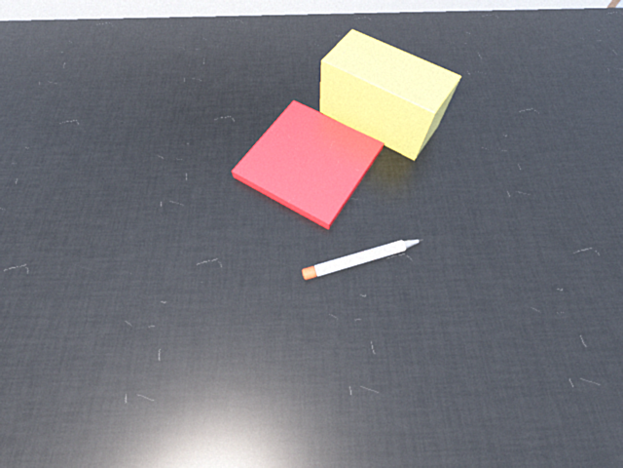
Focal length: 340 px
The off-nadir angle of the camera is 25 degrees.
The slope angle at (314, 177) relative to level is 0 degrees.
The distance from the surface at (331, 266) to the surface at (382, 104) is 14 cm.
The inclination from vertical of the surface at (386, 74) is 90 degrees.
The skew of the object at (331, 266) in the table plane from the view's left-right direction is 17 degrees.
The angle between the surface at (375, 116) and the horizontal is 90 degrees.
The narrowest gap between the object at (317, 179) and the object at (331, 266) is 3 cm.
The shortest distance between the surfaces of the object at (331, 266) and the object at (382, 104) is 8 cm.
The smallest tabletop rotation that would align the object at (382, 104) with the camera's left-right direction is 35 degrees.
